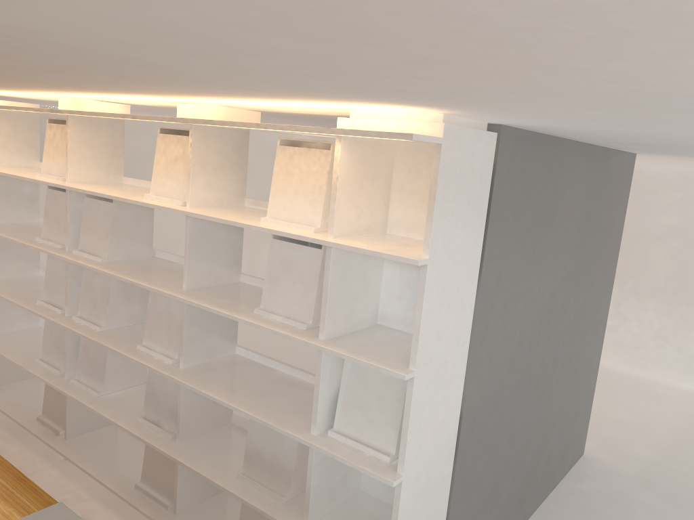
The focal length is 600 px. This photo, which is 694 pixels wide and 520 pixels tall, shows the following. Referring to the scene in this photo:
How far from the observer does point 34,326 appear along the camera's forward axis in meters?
3.73

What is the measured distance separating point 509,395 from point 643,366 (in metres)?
3.43

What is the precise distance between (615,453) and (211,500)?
98.9 inches

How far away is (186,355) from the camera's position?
8.00ft

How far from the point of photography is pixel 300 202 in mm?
2014

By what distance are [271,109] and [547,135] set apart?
3.35 ft

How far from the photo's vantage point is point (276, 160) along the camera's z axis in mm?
2085

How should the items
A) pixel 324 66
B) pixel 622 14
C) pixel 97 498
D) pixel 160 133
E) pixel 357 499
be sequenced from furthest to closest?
pixel 97 498 > pixel 160 133 > pixel 357 499 > pixel 324 66 > pixel 622 14

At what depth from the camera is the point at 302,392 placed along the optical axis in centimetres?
231

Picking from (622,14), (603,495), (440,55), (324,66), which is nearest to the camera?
(622,14)

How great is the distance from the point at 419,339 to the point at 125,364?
71.4 inches

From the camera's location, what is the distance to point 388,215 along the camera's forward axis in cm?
209

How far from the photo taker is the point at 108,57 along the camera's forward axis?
1047 millimetres

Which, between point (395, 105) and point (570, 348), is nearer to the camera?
point (395, 105)

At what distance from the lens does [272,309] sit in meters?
2.13

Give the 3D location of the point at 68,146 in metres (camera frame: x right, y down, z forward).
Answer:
(-1.30, -0.53, 2.81)

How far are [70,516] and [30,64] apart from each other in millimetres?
1220

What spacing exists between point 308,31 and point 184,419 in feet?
7.10

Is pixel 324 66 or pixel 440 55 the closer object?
pixel 440 55

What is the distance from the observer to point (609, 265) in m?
3.33

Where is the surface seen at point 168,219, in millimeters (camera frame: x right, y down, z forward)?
(-1769, -406, 5953)

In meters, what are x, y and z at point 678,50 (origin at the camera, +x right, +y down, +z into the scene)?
(0.31, -0.19, 0.56)

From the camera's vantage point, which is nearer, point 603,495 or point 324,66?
point 324,66
